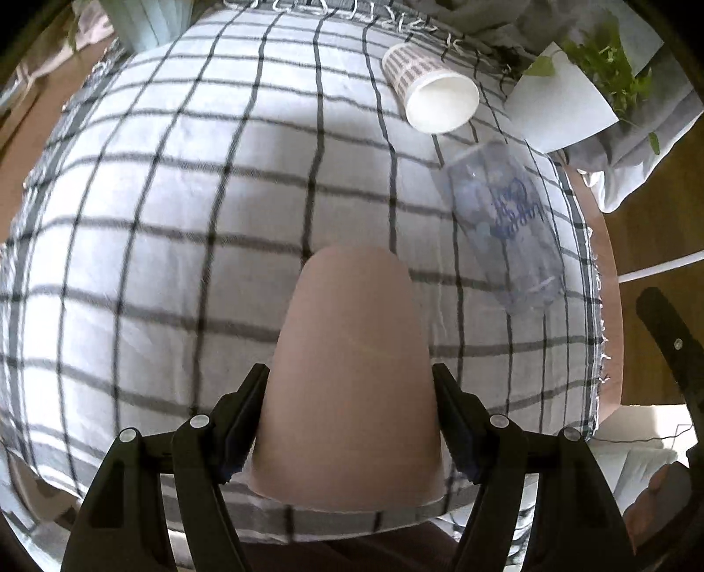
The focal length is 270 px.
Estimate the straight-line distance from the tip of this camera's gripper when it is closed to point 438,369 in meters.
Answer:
0.047

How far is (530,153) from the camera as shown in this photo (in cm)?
27.0

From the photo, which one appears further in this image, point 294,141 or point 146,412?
point 294,141

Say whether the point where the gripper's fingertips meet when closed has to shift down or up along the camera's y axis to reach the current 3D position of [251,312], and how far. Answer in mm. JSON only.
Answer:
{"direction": "up", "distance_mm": 27}

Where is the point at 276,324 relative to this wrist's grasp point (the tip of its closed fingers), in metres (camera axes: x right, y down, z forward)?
(-0.040, -0.020, 0.018)

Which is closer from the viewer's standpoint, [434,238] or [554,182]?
[434,238]

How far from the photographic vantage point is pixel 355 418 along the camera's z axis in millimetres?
76

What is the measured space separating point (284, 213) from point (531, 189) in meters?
0.166

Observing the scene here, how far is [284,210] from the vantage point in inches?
6.35

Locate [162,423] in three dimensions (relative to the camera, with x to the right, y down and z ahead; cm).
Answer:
(-11.0, 7.4, 11.9)

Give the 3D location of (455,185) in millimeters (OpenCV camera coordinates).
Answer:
(74, -78, 165)

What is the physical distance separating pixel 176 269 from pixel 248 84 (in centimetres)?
17.5

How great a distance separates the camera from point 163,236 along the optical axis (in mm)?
136

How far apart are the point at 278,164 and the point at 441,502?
0.914ft

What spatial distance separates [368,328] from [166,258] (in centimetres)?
13.0

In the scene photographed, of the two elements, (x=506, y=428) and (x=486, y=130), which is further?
(x=486, y=130)

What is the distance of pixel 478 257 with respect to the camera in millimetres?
181

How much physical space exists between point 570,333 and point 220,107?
41.0 centimetres

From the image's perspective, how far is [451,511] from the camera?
158mm

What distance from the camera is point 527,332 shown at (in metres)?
0.205

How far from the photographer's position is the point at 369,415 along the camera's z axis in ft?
0.251

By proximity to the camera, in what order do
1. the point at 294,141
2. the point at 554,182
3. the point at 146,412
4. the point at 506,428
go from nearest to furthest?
the point at 506,428 → the point at 146,412 → the point at 294,141 → the point at 554,182

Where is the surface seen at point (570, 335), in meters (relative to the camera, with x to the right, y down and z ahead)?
(0.251, 0.042, 0.228)

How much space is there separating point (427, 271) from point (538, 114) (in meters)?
0.309

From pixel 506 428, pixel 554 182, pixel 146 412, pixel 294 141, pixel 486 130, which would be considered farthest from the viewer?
pixel 554 182

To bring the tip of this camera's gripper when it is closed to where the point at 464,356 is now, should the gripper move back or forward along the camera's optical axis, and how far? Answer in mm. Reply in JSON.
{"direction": "forward", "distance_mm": 50}

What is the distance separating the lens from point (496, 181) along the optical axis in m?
0.143
